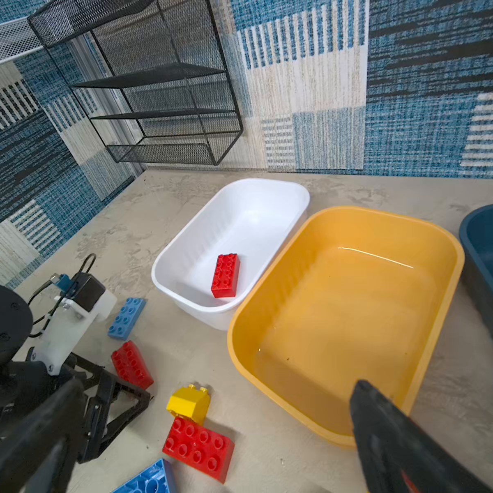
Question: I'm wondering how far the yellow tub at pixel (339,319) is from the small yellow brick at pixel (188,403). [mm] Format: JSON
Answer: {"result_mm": 191}

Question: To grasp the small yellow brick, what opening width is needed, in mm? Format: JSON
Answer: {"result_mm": 41}

